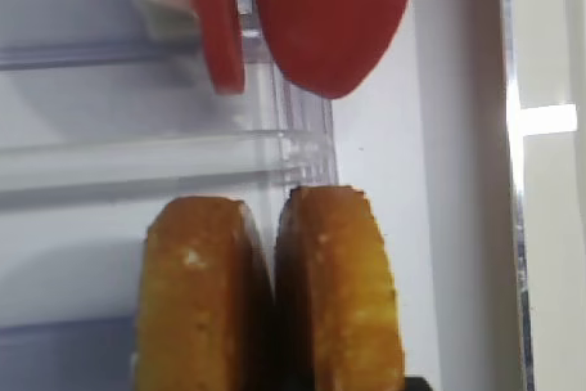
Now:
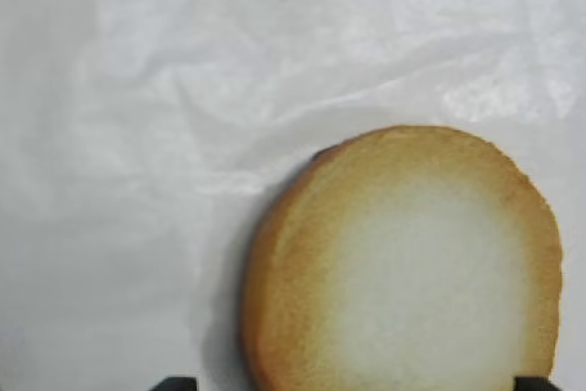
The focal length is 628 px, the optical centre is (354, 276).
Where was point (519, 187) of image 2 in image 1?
out of view
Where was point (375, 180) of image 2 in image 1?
out of view
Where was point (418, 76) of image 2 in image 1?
out of view
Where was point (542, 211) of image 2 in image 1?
out of view
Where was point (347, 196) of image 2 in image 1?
out of view
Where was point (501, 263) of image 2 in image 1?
out of view
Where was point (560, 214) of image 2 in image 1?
out of view
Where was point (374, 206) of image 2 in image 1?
out of view
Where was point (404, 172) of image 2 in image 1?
out of view
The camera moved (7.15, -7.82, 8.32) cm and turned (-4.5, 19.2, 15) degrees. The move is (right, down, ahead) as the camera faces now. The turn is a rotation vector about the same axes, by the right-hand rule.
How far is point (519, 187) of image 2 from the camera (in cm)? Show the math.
Match in image 1: out of view, so can't triangulate
Estimated depth ≈ 18.2 cm
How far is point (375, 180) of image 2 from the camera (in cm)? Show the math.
Match in image 1: out of view, so can't triangulate
Estimated depth ≈ 16.1 cm
